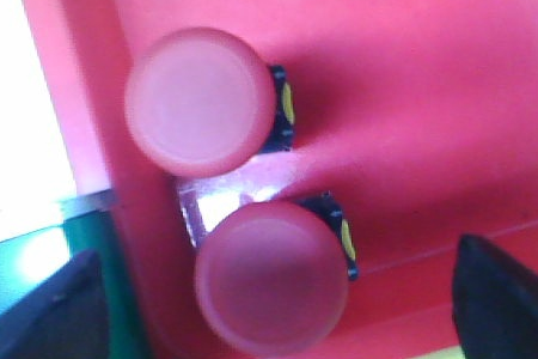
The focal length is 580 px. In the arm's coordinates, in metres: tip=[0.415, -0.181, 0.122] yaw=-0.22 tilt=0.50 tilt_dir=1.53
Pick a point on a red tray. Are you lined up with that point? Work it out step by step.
Red tray: at (469, 36)
Where the gripper would land: (291, 280)
Error right in the image ≈ 0.059 m
Error up in the image ≈ 0.073 m
Image right, in the arm's axes = (cos(yaw), sin(yaw)) = (cos(-0.22), sin(-0.22)) = (0.976, -0.218)
Image up, in the arm's axes = (-sin(yaw), cos(yaw)) = (0.218, 0.976)
Move = error right × image right + error up × image up = 0.059 × (0.976, -0.218) + 0.073 × (0.218, 0.976) = (0.073, 0.058) m
Goal = tip + move = (0.415, -0.181) + (0.073, 0.058) = (0.488, -0.123) m
Length of the move = √(0.073² + 0.058²) = 0.093 m
Lined up (within 0.02 m)? 0.093 ≥ 0.02, so no
